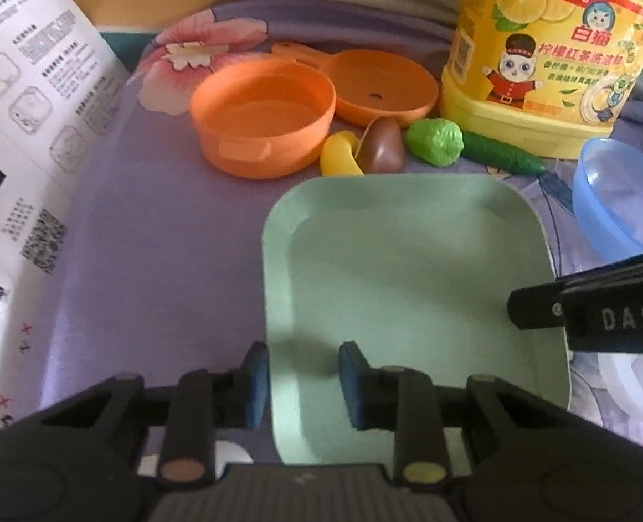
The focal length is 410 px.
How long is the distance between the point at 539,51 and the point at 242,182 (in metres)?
0.21

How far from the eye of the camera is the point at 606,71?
207mm

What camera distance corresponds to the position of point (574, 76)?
0.21 meters

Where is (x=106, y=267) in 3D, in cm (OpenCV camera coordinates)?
(-11.9, 0.4, 20.5)

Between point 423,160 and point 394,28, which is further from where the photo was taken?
point 394,28

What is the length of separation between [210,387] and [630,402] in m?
0.21

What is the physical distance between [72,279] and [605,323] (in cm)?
24.4

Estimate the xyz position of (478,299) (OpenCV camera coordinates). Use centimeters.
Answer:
(7.3, 1.8, 18.1)

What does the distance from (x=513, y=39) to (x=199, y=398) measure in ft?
0.82

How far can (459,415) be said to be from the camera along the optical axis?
0.09m

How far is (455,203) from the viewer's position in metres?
0.19

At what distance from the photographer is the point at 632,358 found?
193mm

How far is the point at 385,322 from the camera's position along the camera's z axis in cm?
17.5

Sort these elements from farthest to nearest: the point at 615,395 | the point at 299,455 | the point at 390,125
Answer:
the point at 390,125
the point at 615,395
the point at 299,455

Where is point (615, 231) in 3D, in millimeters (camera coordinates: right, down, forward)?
(174, -16, 198)

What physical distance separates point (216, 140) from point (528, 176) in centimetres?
21.5

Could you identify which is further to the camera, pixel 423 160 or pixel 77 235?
pixel 423 160

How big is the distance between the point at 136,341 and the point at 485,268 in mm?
174

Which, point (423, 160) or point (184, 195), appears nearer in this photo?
point (184, 195)

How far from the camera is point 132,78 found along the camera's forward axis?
303mm

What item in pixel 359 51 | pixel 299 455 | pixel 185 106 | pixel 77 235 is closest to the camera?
pixel 299 455

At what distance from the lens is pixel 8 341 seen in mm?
191

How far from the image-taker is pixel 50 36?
266 mm
